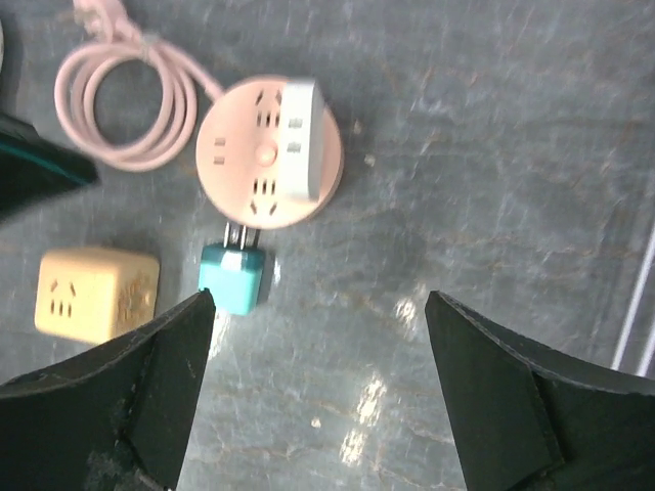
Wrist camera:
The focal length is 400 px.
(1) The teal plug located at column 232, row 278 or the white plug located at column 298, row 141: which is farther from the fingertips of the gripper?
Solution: the teal plug
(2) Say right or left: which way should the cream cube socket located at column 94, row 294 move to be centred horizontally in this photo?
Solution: right
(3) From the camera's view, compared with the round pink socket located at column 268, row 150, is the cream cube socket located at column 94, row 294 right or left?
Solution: left
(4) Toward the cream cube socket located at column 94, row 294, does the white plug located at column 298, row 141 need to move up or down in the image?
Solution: down
